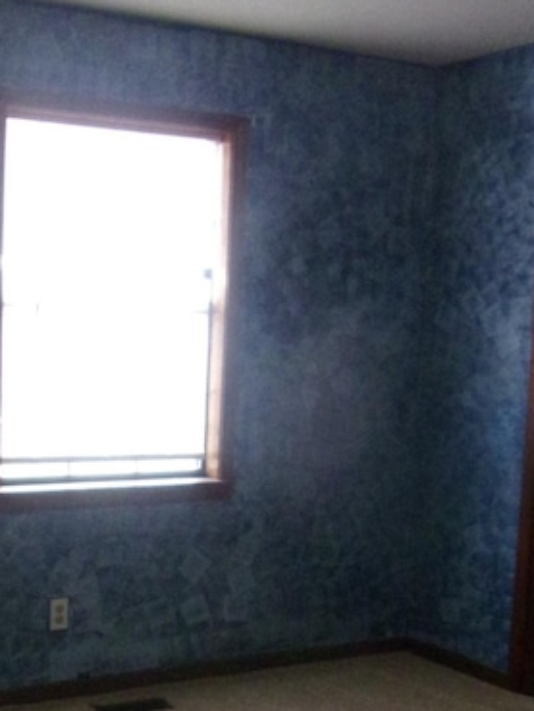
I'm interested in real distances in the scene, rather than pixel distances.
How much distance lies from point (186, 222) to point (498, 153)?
1.25 meters

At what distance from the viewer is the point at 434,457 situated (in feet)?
16.3

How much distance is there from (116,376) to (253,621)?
1120 mm

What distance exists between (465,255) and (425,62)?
0.79 meters

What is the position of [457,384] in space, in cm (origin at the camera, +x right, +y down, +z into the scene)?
(76, 12, 487)

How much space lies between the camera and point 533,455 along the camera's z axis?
4487 millimetres

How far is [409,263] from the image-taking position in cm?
498

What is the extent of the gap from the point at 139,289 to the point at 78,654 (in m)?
1.33

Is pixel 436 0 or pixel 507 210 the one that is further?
pixel 507 210

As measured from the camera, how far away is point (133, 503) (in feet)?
13.9

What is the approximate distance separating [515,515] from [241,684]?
1223mm

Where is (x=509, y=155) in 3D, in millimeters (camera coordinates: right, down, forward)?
(912, -750, 4676)

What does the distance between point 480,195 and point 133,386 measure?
1.58 metres

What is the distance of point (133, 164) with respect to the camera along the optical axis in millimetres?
4306

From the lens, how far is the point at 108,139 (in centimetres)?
426

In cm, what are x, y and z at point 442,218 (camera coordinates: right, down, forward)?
(71, -55, 500)

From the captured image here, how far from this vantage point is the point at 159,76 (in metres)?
4.28

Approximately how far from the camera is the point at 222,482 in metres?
4.46

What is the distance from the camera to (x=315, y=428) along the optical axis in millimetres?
4732
